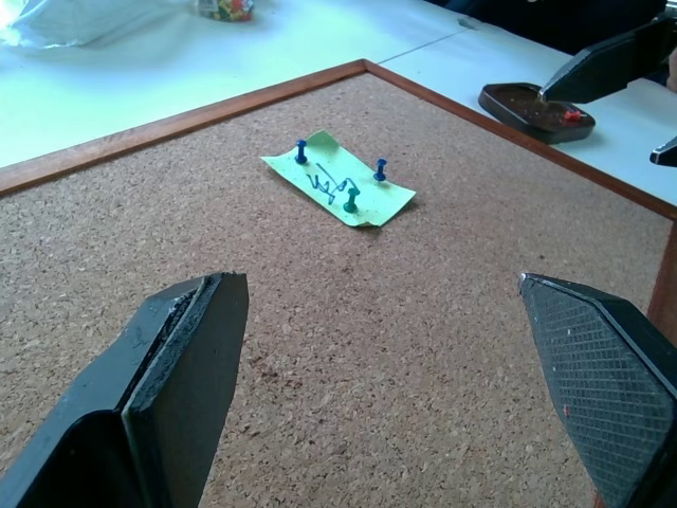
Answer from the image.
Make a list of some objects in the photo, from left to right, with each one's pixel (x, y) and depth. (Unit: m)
green sticky note: [329, 170]; 0.250 m
cork board: [397, 364]; 0.163 m
dark brown tray: [517, 105]; 0.366 m
red push pin: [568, 115]; 0.373 m

